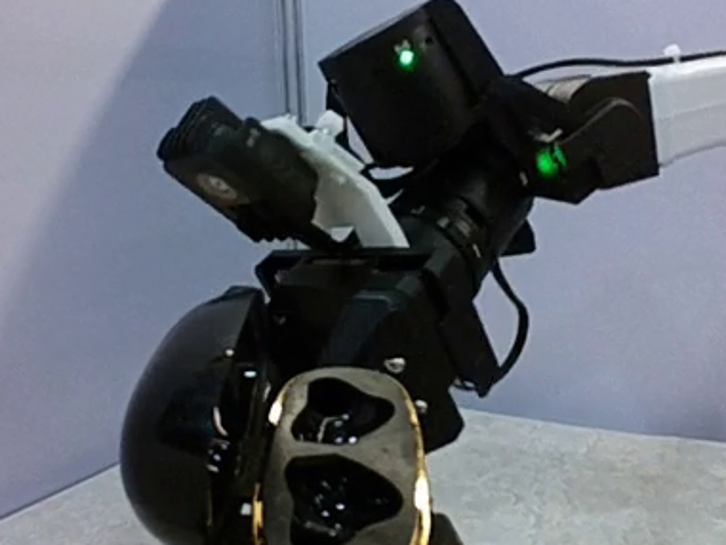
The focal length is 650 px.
**Compared with the surface at (334, 322), is the surface at (705, 492) closer to the camera? Write 1 for yes and 0 for no.**
0

**From the camera's point of view, how much farther is the surface at (507, 338) than the surface at (128, 94)?**
Roughly 6.4 inches.

**Can you estimate how far the surface at (334, 322) is from the surface at (128, 94)?**
I get 24.6 inches.

**The surface at (702, 121) is how far from the camera?**
Close to 12.7 inches.

**How far off is the surface at (18, 380) from whoever took this picture?**
It's roughly 25.4 inches from the lens.

**I'd like the distance from the camera to the surface at (368, 225).**
The surface at (368, 225) sits about 9.7 inches away.

**How far apart, point to point, are the surface at (368, 225) and the surface at (18, 380)?**
My estimate is 22.5 inches.

